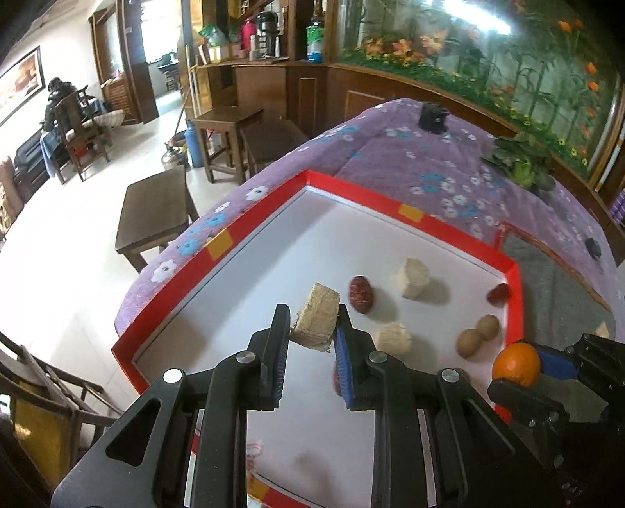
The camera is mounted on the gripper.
Operator: depth from camera for the red-rimmed tray @ (270, 203)
Robot: 22.5 centimetres
Operator: Estimate how far from the lens the pale beige chunk @ (315, 321) is.
Robot: 9.7 centimetres
Operator: So how far away from us is the surface at (332, 419) in this picture?
Robot: 12.1 centimetres
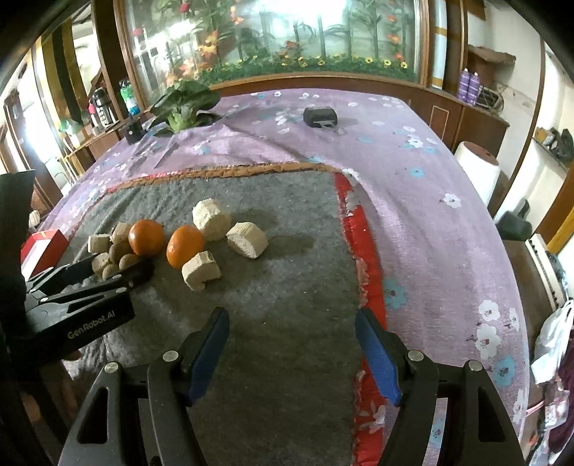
Operator: depth from camera for the surface at (402, 112)
Robot: 34.7 centimetres
Operator: Estimate how far from the lens the oranges @ (185, 246) is.
Robot: 14.1 centimetres
Operator: So how far away from us is the surface at (404, 353) in this picture?
Robot: 7.2 centimetres
